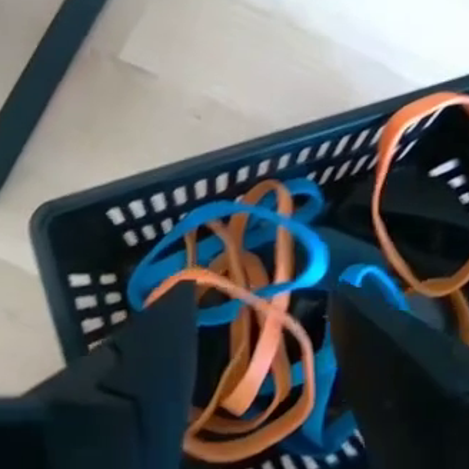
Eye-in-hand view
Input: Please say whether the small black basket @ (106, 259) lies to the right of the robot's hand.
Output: No.
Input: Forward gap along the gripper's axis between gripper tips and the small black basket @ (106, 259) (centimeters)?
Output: 5.3 centimeters.
